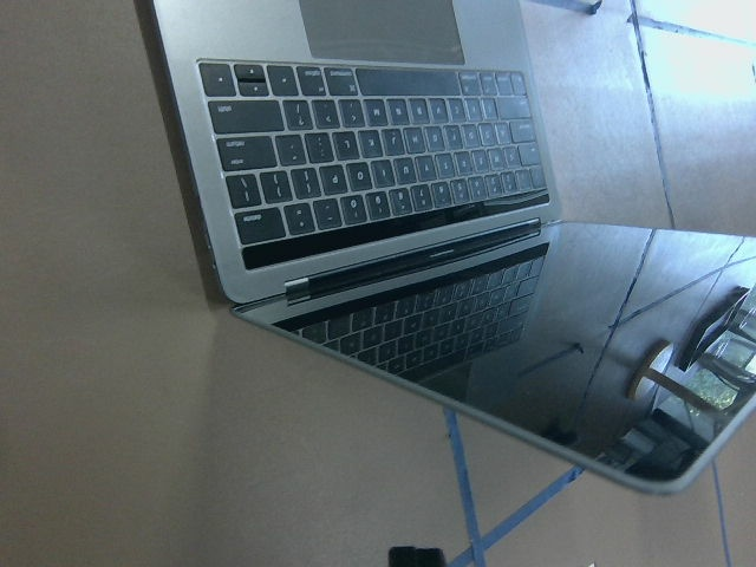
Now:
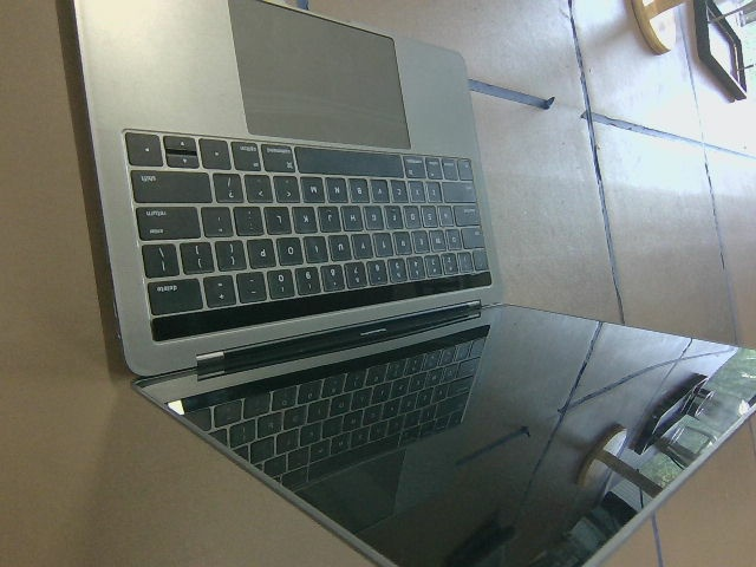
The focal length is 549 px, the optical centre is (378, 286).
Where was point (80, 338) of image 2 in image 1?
[179, 270]
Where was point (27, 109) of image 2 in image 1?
[104, 44]
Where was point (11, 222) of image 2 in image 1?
[104, 160]
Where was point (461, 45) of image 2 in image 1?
out of view
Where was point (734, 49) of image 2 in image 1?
out of view
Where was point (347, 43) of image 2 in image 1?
out of view
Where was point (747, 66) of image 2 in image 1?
out of view
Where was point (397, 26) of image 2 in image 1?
out of view
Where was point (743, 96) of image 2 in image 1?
out of view
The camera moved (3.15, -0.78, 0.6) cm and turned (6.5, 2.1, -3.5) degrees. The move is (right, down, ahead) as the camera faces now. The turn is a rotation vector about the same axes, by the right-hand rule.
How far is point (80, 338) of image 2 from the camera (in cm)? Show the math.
Same point in image 1: (179, 270)
Lens distortion: small
Corrected for the turn = (179, 270) rotated by (-6.5, -2.1, 3.5) degrees = (155, 320)
Parallax in x = 155 - 80 = 75 px
Pixels from centre = 155 - 378 = -223 px
Depth = (focal length × move right - pixels from centre × move ahead) / parallax = (549 × 3.15 - (-223) × 0.6) / 75 = (1729.35 - (-133.8)) / 75 = 1863.15 / 75 = 24.8 cm
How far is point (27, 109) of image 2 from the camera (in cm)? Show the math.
Same point in image 1: (104, 44)
Lens distortion: small
Corrected for the turn = (104, 44) rotated by (-6.5, -2.1, 3.5) degrees = (104, 95)
Parallax in x = 104 - 27 = 77 px
Pixels from centre = 104 - 378 = -274 px
Depth = (focal length × move right - pixels from centre × move ahead) / parallax = (549 × 3.15 - (-274) × 0.6) / 77 = (1729.35 - (-164.4)) / 77 = 1893.75 / 77 = 24.6 cm
